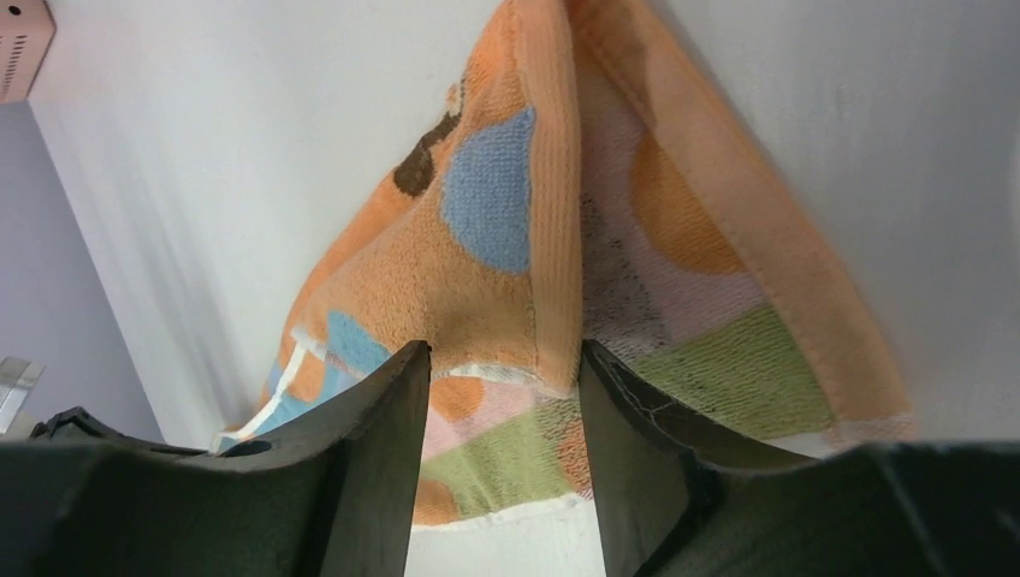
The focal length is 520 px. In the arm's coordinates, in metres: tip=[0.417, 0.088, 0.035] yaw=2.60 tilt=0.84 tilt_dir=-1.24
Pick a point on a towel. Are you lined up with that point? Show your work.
Towel: at (505, 218)
Spot straight below the gripper: (518, 339)
Offset right in the image ~ -0.004 m
Offset up in the image ~ 0.036 m
Image right, in the arm's axes = (cos(yaw), sin(yaw)) = (cos(2.60), sin(2.60)) = (-0.857, 0.516)
Image up, in the arm's axes = (-sin(yaw), cos(yaw)) = (-0.516, -0.857)
Move = offset right * image right + offset up * image up = -0.004 * (-0.857, 0.516) + 0.036 * (-0.516, -0.857) = (-0.015, -0.033) m
New position = tip + move = (0.417, 0.088) + (-0.015, -0.033) = (0.402, 0.055) m
Length of the move = sqrt((-0.015)**2 + (-0.033)**2) = 0.036 m
Lined up (within 0.02 m)? 0.036 >= 0.02, so no
